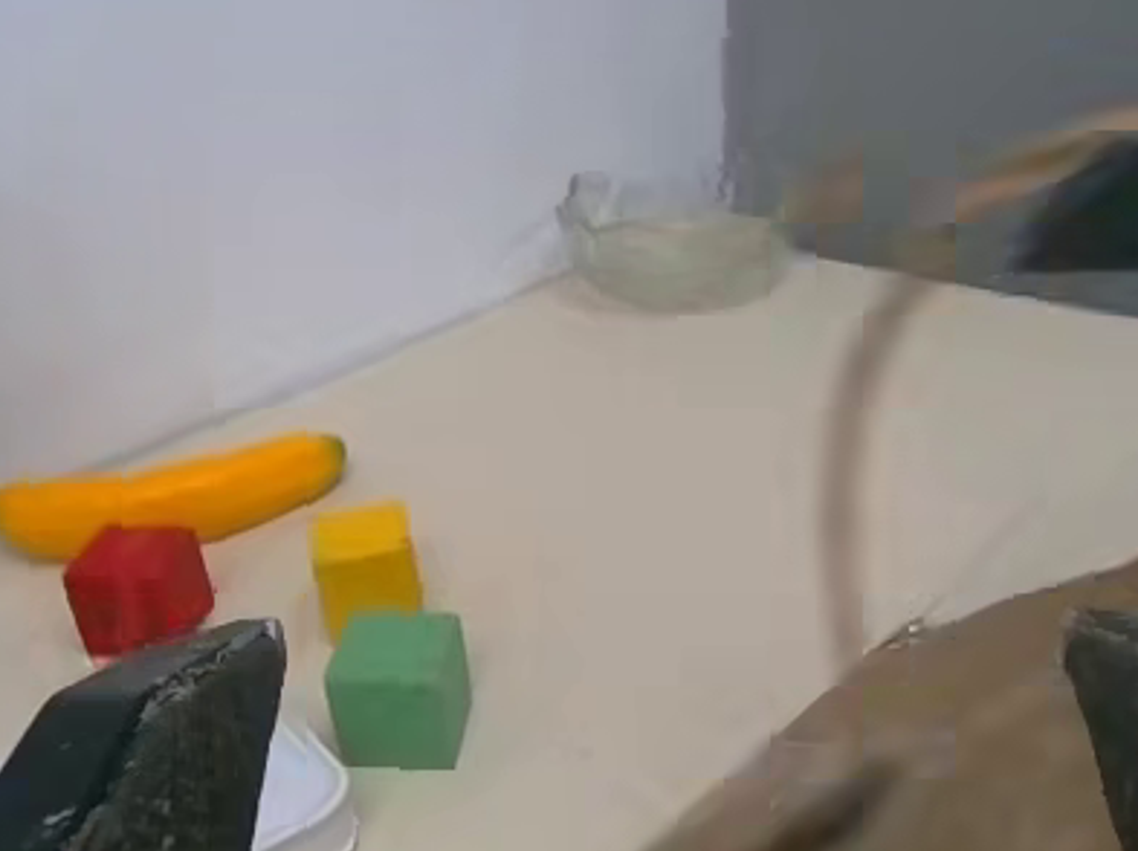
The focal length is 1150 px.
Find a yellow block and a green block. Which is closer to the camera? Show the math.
Yellow block: at (363, 548), depth ≈ 45.9 cm
Green block: at (401, 664), depth ≈ 39.1 cm
Depths: 39.1 < 45.9
Answer: green block
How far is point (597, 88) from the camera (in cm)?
82.3
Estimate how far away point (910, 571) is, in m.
0.486
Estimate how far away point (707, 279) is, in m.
0.771
